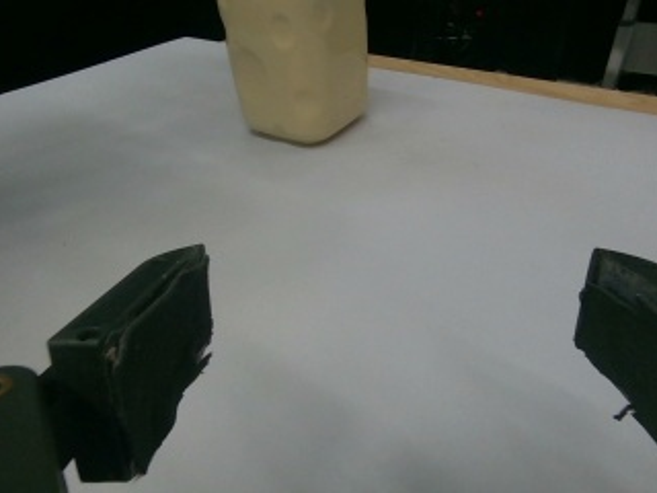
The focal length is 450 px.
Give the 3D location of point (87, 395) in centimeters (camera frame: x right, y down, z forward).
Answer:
(-3.3, 2.0, 6.2)

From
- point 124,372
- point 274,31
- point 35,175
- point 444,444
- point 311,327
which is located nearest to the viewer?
point 124,372

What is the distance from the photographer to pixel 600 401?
0.511 ft

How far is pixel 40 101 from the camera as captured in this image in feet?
1.56

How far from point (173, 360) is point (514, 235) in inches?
7.92

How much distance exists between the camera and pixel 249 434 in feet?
0.53

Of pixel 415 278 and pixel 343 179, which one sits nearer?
pixel 415 278

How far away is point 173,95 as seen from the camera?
452mm

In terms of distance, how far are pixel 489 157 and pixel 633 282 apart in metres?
0.24

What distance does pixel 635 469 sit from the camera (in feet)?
0.45

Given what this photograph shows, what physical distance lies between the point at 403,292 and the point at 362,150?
146mm

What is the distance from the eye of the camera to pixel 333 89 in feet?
1.02

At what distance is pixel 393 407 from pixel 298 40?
227 mm

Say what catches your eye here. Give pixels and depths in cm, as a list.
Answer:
- cup (298, 66): 29.2 cm

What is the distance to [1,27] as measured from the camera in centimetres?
69.6

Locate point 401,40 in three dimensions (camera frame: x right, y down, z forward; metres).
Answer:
(0.253, -0.712, 1.523)

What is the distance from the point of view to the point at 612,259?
81 millimetres

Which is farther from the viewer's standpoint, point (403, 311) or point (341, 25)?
point (341, 25)
